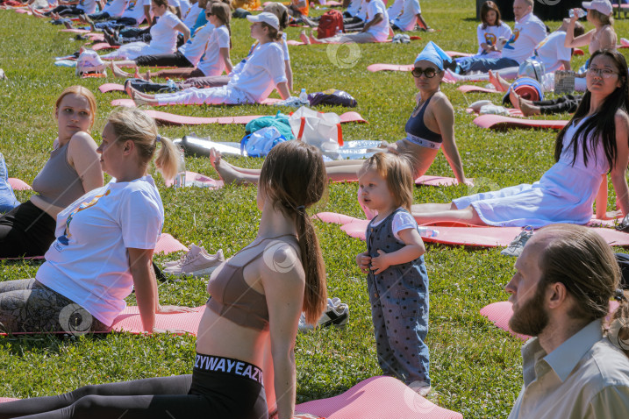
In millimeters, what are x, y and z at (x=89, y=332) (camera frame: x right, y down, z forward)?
(-1274, 696, 4462)

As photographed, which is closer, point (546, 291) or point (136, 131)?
point (546, 291)

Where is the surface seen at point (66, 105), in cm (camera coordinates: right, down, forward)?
(-165, -69, 525)

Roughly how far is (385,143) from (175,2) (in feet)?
42.9

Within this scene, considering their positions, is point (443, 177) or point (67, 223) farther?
point (443, 177)

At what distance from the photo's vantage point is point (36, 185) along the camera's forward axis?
5412mm

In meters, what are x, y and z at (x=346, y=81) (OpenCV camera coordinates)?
(0.56, -2.25, 13.80)

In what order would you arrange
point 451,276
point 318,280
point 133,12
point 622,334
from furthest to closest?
point 133,12
point 451,276
point 318,280
point 622,334

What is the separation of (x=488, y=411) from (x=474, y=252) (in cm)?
235

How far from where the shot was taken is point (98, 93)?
1190cm

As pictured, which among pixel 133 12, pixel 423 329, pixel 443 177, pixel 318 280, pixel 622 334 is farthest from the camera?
pixel 133 12

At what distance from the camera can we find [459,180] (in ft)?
24.5

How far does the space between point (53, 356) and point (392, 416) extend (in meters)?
1.92

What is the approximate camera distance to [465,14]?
2493cm

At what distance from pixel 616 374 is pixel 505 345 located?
2.46 metres

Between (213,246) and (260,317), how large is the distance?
3093 mm

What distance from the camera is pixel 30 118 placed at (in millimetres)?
10448

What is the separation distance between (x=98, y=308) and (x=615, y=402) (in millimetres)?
3066

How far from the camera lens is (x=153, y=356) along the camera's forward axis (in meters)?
4.29

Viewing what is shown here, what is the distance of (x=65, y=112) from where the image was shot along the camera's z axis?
5247 millimetres

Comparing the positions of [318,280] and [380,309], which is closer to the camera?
[318,280]

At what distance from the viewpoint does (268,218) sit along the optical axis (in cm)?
320

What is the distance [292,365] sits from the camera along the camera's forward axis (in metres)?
3.02
